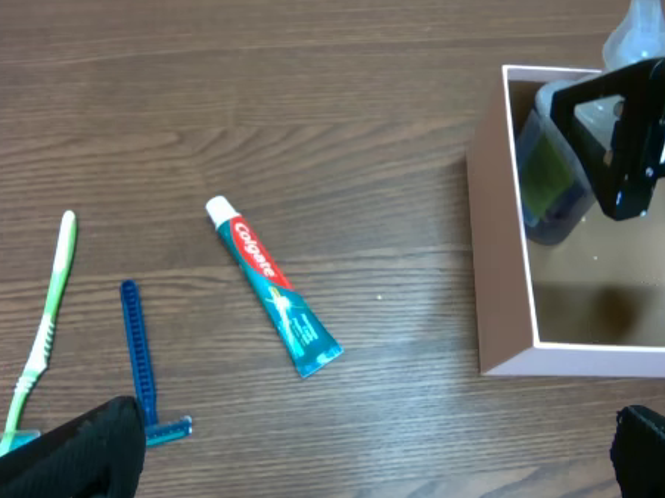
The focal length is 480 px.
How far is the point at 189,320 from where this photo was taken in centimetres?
34.6

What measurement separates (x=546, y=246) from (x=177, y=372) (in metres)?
0.284

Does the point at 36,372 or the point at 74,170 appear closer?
the point at 36,372

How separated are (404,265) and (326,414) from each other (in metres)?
0.120

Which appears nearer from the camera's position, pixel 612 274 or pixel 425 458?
pixel 425 458

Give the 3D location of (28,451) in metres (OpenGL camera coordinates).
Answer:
(-0.044, -0.030, -0.074)

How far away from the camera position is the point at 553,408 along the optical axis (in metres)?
0.312

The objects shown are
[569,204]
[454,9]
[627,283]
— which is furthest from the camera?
[454,9]

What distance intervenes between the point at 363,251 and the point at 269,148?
0.120 meters

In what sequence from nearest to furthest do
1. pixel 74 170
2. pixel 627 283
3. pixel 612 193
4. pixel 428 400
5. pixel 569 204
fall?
pixel 612 193, pixel 569 204, pixel 428 400, pixel 627 283, pixel 74 170

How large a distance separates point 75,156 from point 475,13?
1.258 feet

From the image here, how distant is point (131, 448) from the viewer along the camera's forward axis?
0.313ft

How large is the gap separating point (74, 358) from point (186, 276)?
8.9cm

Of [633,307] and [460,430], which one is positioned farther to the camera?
[633,307]

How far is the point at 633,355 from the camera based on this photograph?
24.1 centimetres

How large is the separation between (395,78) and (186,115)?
18.4 cm

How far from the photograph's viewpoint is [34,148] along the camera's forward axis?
407 mm

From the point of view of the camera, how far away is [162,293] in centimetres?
35.5

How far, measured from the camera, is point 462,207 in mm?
376

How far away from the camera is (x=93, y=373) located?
335 millimetres

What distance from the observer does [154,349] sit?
1.113 feet

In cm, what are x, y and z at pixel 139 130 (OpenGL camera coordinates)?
(-15.7, 9.8, -41.2)

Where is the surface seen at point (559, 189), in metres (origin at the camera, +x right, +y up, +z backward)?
(0.143, 0.038, -0.289)
